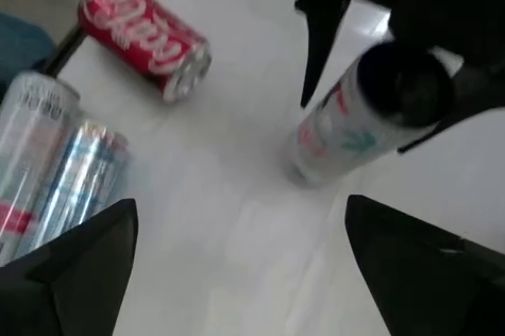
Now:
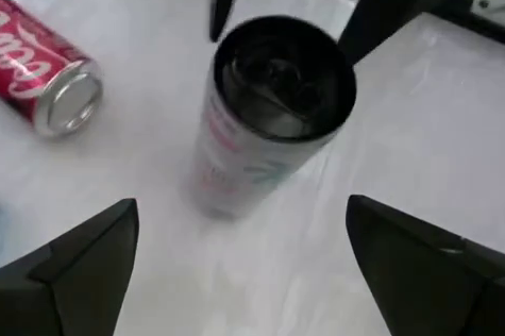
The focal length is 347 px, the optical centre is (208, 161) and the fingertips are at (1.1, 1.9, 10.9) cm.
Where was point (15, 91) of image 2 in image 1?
[153, 68]
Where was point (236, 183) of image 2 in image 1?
[328, 147]
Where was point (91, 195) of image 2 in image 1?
[199, 152]
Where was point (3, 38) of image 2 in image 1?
[143, 24]
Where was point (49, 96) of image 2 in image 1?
[179, 71]
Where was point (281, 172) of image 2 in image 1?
[368, 148]
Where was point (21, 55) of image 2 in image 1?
[158, 38]
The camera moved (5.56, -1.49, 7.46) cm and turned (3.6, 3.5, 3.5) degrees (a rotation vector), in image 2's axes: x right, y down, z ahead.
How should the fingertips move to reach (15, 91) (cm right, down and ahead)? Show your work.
Match in image 1: (153, 68)
Lens distortion: small
Corrected for the turn = (153, 68) rotated by (-3.6, -3.5, -3.5) degrees = (127, 94)
Disparity in x = 127 - 15 = 112 px
Pixels from centre = 127 - 208 = -81 px
Depth = (focal length × move right - pixels from centre × move ahead) / disparity = (347 × 5.56 - (-81) × 7.46) / 112 = (1929.32 - (-604.26)) / 112 = 2533.58 / 112 = 22.6 cm
Right of the camera = (x - centre x) × depth / focal length = (15 - 208) × 22.6 / 347 = -12.6 cm
Down from the camera = (y - centre y) × depth / focal length = (91 - 161) × 22.6 / 347 = -4.6 cm
From the fingertips = (right, down, depth) - fingertips = (-12.6, -4.6, 22.6) - (1.1, 1.9, 10.9) = (-13.7, -6.5, 11.7) cm
Between the fingers? no
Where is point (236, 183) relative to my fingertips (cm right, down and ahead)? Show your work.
Match in image 1: (328, 147)
Lens distortion: small
Corrected for the turn = (328, 147) rotated by (-3.6, -3.5, -3.5) degrees = (304, 162)
Disparity in x = 304 - 236 = 68 px
Pixels from centre = 304 - 208 = 96 px
Depth = (focal length × move right - pixels from centre × move ahead) / disparity = (347 × 5.56 - 96 × 7.46) / 68 = (1929.32 - 716.16) / 68 = 1213.16 / 68 = 17.8 cm
Right of the camera = (x - centre x) × depth / focal length = (236 - 208) × 17.8 / 347 = 1.4 cm
Down from the camera = (y - centre y) × depth / focal length = (183 - 161) × 17.8 / 347 = 1.1 cm
From the fingertips = (right, down, depth) - fingertips = (1.4, 1.1, 17.8) - (1.1, 1.9, 10.9) = (0.3, -0.8, 6.9) cm
Between the fingers? no
